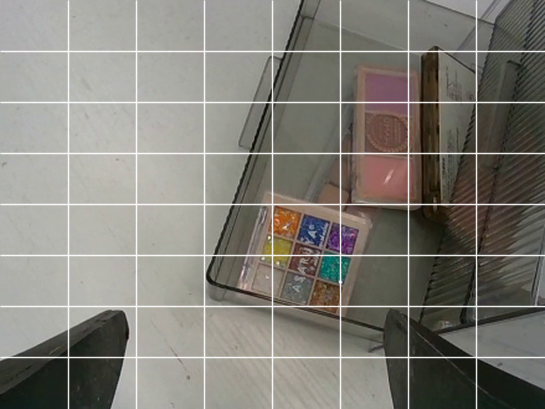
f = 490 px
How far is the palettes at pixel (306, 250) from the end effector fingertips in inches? 6.4 inches in a straight line.
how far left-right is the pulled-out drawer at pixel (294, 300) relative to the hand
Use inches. From here, 0.7 inches to the right.
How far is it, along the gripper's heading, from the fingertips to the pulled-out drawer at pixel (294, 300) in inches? The pulled-out drawer at pixel (294, 300): 3.9 inches.
